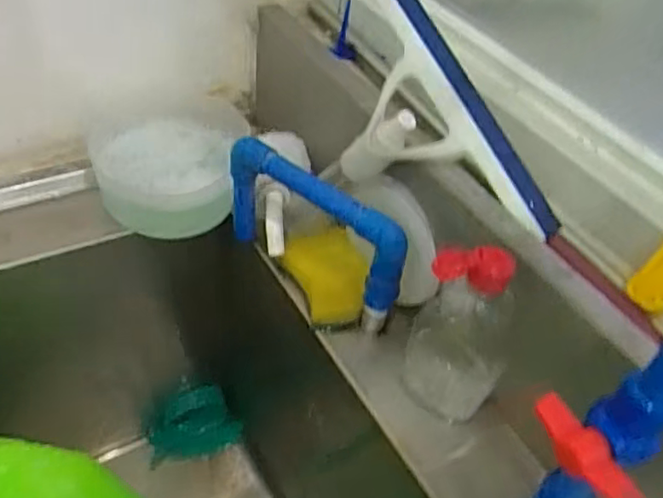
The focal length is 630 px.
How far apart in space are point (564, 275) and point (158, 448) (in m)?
0.640

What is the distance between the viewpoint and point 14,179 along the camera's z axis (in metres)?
0.623

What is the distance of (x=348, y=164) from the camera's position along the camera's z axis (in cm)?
52.6

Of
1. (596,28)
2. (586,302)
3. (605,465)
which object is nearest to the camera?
(605,465)

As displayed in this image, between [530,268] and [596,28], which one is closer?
[530,268]

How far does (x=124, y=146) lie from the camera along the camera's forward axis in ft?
2.075

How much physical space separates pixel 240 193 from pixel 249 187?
1.1cm

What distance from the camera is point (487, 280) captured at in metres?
0.418

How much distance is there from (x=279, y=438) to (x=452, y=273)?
0.545 meters

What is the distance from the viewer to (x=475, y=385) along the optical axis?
0.489 m

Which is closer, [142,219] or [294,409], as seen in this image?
[142,219]

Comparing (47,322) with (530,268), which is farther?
(47,322)

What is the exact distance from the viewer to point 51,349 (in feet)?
2.269

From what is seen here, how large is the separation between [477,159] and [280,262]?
20.2 centimetres

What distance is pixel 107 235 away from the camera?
1.971 ft

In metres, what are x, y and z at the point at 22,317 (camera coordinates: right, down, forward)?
(-0.313, 0.069, 0.643)

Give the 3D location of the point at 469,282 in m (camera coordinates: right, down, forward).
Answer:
(0.092, 0.023, 0.425)

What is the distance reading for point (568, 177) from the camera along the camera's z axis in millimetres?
490

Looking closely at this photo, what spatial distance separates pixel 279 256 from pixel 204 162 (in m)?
0.132

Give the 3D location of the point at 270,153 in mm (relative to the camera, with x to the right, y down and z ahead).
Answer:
(-51, -79, 531)

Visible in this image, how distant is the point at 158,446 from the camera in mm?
859

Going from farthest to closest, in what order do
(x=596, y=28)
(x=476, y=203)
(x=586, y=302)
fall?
1. (x=596, y=28)
2. (x=476, y=203)
3. (x=586, y=302)

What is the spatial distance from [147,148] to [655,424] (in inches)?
19.79
